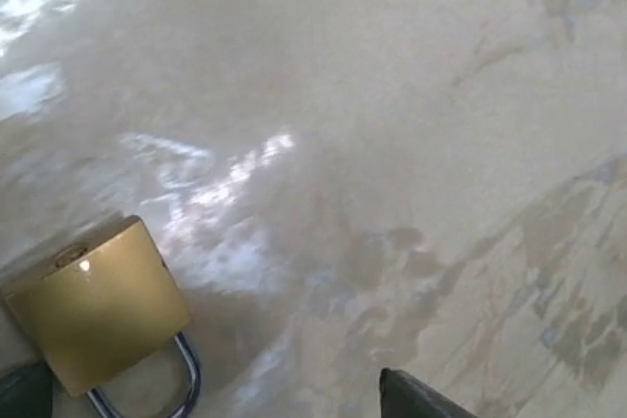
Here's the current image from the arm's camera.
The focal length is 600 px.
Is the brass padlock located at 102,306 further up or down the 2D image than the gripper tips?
up
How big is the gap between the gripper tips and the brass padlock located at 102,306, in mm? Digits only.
33
